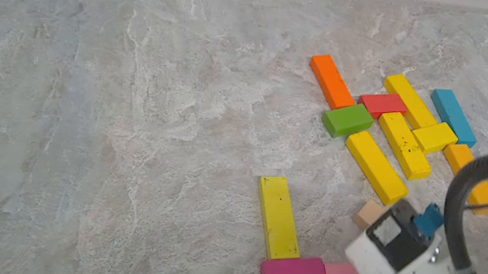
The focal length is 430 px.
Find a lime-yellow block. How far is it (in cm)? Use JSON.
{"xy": [276, 199], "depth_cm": 43.1}
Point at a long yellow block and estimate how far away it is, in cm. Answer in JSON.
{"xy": [399, 88], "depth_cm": 57.5}
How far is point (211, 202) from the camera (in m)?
0.423
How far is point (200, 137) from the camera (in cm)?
46.3
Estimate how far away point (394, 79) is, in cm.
57.9
